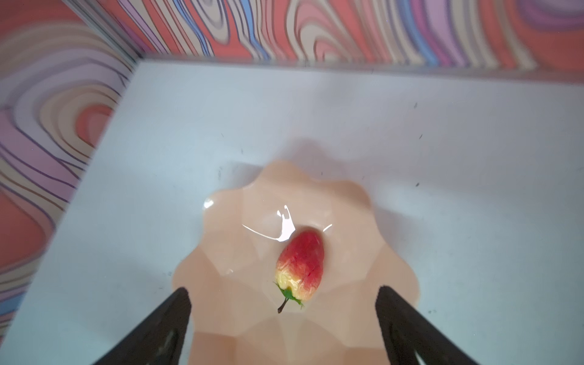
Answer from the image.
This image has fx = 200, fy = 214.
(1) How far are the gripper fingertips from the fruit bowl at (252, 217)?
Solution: It's 20.2 centimetres.
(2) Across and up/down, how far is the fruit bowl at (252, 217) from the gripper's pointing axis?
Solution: It's 4.0 centimetres left and 8.7 centimetres down in the gripper's frame.
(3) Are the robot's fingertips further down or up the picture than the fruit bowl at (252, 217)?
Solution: In the picture, the robot's fingertips appear further down.
